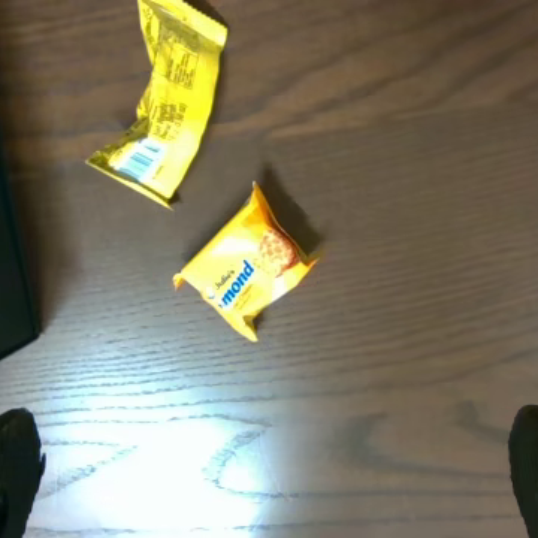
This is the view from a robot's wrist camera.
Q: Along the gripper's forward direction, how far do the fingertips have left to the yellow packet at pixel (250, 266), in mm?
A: 178 mm
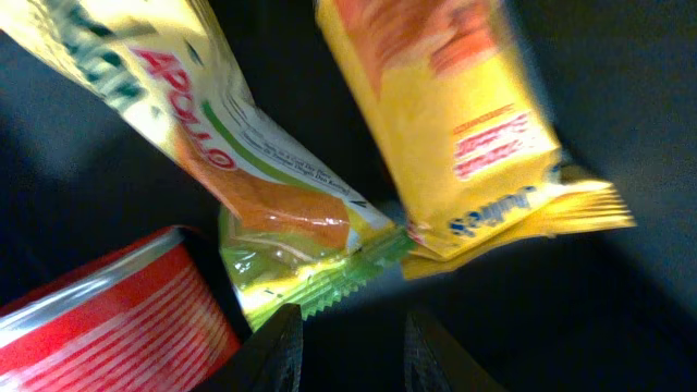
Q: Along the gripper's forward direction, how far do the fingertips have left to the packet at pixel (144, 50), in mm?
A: 16 mm
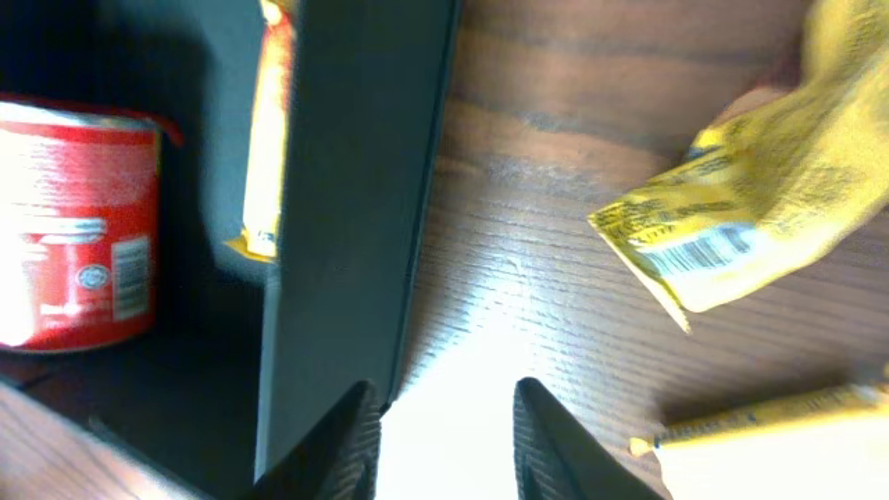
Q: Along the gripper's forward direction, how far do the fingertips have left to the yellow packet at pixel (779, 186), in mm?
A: 28 mm
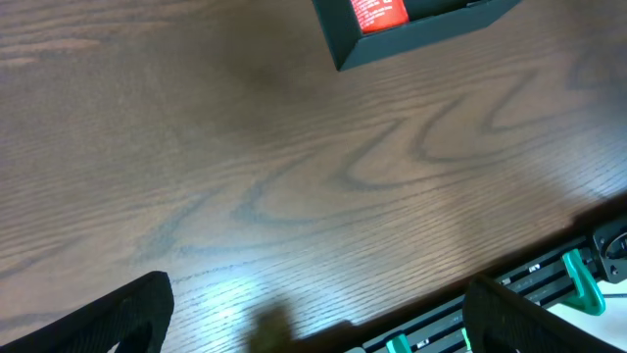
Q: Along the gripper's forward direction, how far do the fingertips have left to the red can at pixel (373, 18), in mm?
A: 260 mm
